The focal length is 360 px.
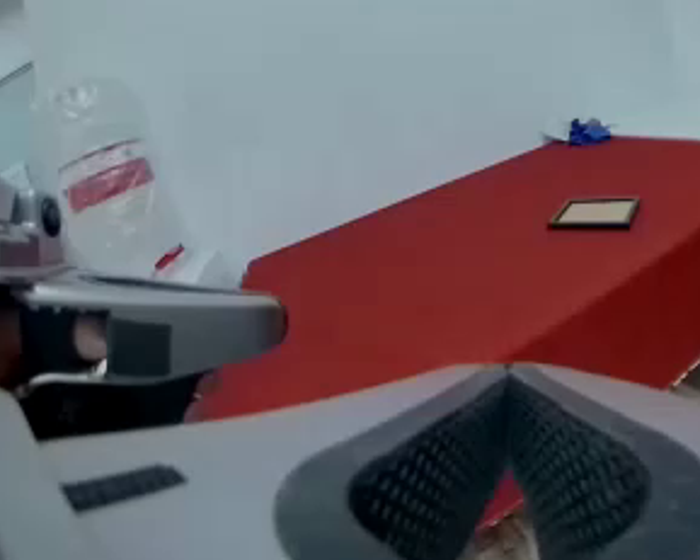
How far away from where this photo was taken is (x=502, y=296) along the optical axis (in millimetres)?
492

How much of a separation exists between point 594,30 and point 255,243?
1405 mm

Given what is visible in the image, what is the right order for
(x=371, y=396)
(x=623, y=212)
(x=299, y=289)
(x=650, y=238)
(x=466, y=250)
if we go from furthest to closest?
(x=299, y=289), (x=466, y=250), (x=623, y=212), (x=650, y=238), (x=371, y=396)

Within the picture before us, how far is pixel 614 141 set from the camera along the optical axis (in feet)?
2.750

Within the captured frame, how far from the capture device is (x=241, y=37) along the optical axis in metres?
0.913

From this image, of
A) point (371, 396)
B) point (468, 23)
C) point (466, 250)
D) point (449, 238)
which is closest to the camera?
point (371, 396)

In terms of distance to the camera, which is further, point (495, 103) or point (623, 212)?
point (495, 103)

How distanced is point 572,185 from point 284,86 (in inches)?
32.16

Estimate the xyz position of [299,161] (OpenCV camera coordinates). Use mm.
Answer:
(-156, -326, 1049)

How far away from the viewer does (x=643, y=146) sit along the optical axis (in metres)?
0.713

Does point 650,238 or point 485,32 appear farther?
point 485,32

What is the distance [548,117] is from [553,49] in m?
0.254

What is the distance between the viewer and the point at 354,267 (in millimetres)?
808

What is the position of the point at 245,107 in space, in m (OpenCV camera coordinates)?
(-0.311, -0.448, 0.986)

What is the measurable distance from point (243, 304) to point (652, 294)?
1.683 ft

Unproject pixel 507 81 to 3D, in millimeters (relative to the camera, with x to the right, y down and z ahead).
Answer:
(478, -644, 994)

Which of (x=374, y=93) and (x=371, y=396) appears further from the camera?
(x=374, y=93)

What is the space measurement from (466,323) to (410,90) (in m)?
0.801

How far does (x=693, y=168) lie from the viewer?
507 mm

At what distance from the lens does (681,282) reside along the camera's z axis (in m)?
0.404

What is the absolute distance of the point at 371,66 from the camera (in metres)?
0.962

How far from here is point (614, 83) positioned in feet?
3.301

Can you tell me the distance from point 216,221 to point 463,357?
34.28 inches
